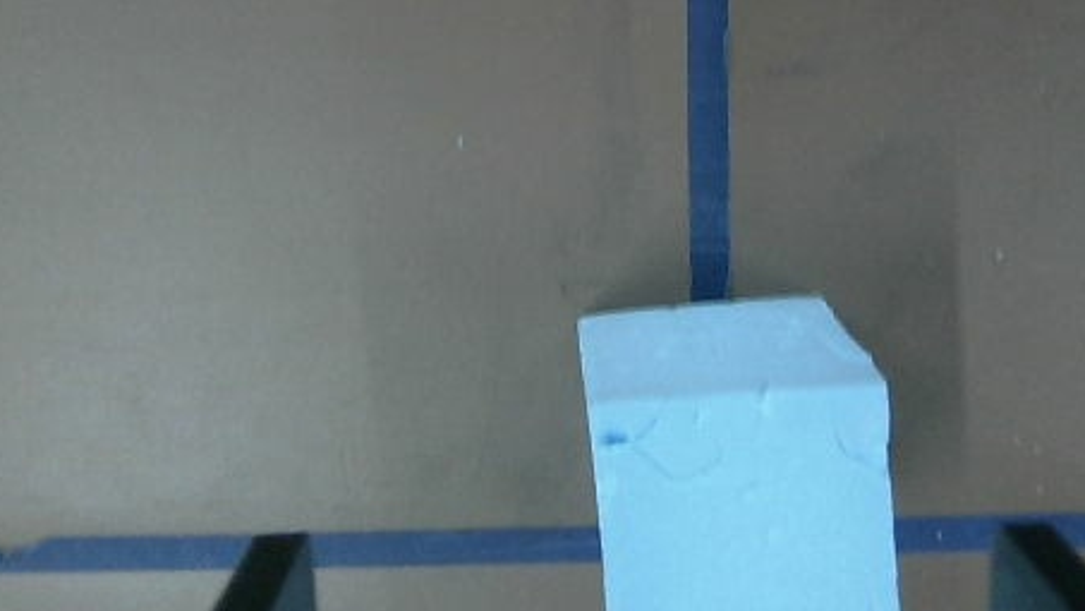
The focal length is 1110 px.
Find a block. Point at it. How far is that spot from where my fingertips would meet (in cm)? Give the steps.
Where the fingertips would meet: pixel (644, 552), depth ≈ 16.0 cm
Block: pixel (736, 413), depth ≈ 21.9 cm
Forward = object depth - fingertip depth = 21.9 - 16.0 = 5.9 cm
Right of the fingertips ≈ 2.2 cm
Down from the fingertips ≈ -0.6 cm
Total distance = √(forward² + right² + down²) = √(5.9² + 2.2² + (-0.6)²) = 6.3 cm
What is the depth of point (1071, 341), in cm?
27.6
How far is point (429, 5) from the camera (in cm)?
26.6
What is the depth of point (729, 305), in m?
0.27
